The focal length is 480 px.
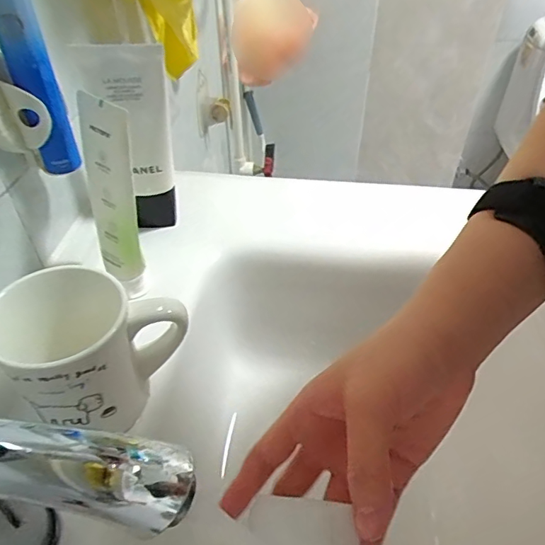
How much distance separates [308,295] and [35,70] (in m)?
0.310

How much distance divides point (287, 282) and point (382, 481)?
0.934 ft

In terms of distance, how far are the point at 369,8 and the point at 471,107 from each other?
15.07 inches

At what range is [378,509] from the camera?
8.86 inches

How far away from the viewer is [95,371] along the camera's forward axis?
282 mm

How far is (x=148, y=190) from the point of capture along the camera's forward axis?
0.459 meters

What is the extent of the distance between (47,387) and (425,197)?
17.15 inches

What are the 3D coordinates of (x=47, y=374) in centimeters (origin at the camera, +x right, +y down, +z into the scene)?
(-12.4, 5.6, 26.6)

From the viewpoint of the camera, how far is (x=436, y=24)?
1182 mm

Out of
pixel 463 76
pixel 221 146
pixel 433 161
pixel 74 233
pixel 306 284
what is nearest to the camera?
pixel 74 233

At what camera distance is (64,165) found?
36.8cm

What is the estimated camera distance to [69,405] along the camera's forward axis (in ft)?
0.957

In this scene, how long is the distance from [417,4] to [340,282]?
38.10 inches

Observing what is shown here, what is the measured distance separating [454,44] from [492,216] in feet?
3.603

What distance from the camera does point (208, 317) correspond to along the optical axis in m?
0.478

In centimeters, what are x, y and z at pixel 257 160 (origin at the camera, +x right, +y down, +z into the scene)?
(-4.2, -32.7, 141.2)

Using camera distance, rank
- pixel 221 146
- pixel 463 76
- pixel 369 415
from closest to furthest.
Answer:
pixel 369 415 < pixel 221 146 < pixel 463 76

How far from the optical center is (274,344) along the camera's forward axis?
505 millimetres

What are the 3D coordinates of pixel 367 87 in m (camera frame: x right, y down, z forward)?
(0.260, -0.505, 1.323)

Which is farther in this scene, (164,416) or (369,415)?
(164,416)

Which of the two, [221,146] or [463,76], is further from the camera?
[463,76]

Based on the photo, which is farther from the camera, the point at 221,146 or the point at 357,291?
the point at 221,146

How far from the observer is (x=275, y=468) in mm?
283
